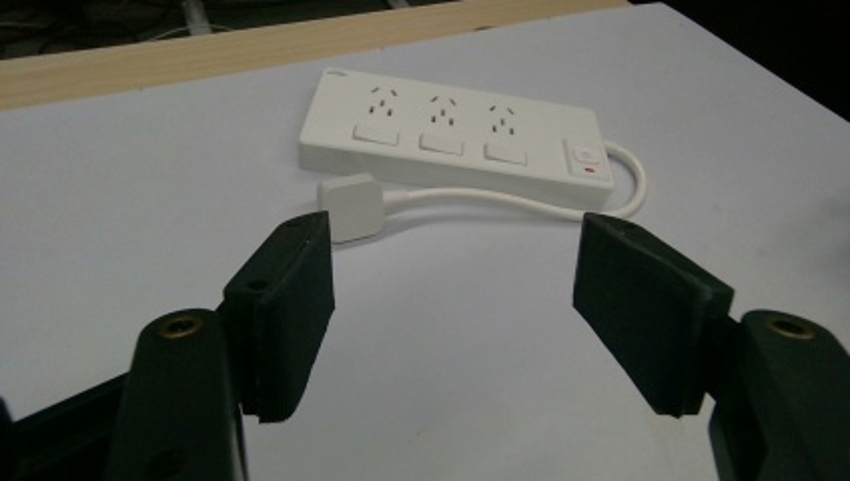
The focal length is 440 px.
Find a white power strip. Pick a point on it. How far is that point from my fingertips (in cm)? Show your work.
Where the fingertips would meet: at (464, 248), depth ≈ 11.2 cm
White power strip: at (405, 131), depth ≈ 29.8 cm
Ahead = object depth - fingertip depth = 29.8 - 11.2 = 18.6 cm
Right of the fingertips ≈ -2.3 cm
Down from the fingertips ≈ -7.7 cm
Distance = sqrt(ahead^2 + right^2 + down^2) = sqrt(18.6^2 + (-2.3)^2 + (-7.7)^2) = 20.3 cm
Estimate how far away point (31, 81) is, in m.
0.346
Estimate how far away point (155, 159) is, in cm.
28.7
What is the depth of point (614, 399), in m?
0.230
